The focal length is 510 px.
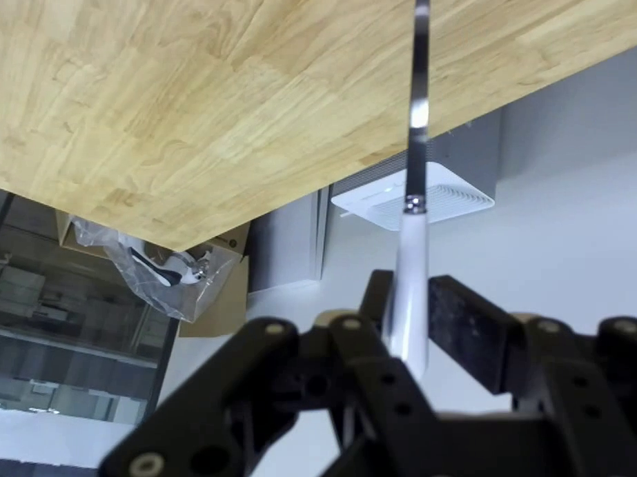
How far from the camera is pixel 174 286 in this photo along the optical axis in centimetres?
224.5

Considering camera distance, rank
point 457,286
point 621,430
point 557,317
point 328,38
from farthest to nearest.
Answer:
point 557,317
point 328,38
point 457,286
point 621,430

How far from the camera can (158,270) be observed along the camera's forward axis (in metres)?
2.211

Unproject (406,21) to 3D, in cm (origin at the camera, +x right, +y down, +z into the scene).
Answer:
(7.7, -19.1, 44.6)

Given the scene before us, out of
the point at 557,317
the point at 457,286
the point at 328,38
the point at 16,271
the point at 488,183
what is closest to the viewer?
the point at 457,286

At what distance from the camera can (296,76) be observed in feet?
1.771

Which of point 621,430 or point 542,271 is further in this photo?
point 542,271

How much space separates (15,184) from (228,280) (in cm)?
109.1

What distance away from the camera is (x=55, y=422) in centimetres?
232.5

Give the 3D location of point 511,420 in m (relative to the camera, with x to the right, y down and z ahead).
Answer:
(0.036, 0.034, 0.094)

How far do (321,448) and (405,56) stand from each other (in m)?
1.179

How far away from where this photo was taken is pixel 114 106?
2.182ft

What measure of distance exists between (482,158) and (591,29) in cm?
71.8

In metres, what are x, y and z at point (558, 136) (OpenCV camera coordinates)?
(0.530, -0.226, 1.116)

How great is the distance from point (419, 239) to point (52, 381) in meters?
5.311

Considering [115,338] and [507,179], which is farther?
[115,338]

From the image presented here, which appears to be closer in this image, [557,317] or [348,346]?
[348,346]

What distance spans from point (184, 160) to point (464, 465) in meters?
0.747

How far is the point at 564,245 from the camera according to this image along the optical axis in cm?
102.6

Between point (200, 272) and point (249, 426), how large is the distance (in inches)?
85.91

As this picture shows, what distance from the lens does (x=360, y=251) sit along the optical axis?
1.561 m

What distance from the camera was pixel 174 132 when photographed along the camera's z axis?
0.698 metres

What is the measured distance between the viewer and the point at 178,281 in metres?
2.243
